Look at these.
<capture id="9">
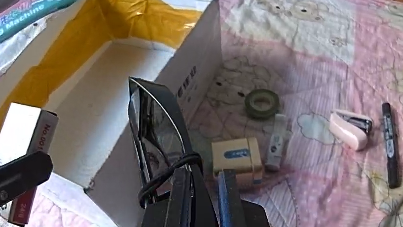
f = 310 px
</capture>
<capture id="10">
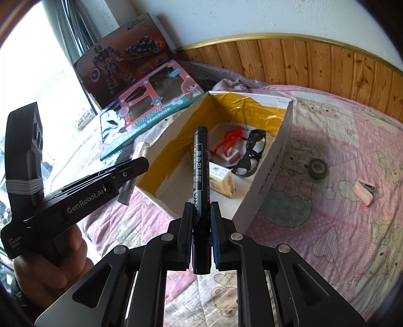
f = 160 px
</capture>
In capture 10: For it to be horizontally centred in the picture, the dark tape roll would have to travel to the left.
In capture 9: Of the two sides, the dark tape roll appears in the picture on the right.
